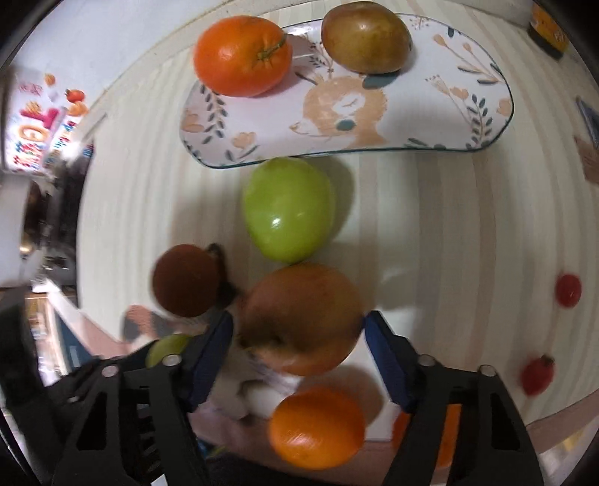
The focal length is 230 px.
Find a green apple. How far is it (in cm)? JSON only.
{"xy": [288, 196], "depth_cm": 11.1}
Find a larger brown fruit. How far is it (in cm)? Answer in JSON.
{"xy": [300, 319], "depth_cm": 9.8}
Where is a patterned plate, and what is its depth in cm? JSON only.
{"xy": [450, 100], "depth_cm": 11.4}
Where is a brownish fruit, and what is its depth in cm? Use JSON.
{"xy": [186, 279], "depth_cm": 14.1}
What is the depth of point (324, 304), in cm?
10.2
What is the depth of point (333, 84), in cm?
14.5
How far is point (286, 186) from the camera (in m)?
0.111
